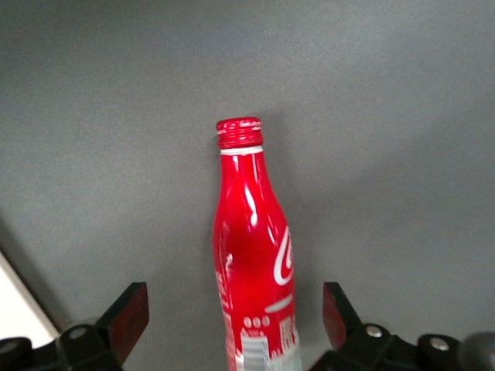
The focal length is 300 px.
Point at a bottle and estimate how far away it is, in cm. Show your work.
Location: (251, 235)
Edges: (212, 248), (291, 242)
Apparent size = √((291 − 212)² + (248 − 242)²) = 79 px
Physical size ≈ 4.7 cm
Distance = focal length × physical size ÷ apparent size = 300 × 4.7 ÷ 79 = 17.8 cm
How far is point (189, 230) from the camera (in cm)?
21.4
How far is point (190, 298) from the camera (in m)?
0.22
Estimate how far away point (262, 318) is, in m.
0.17
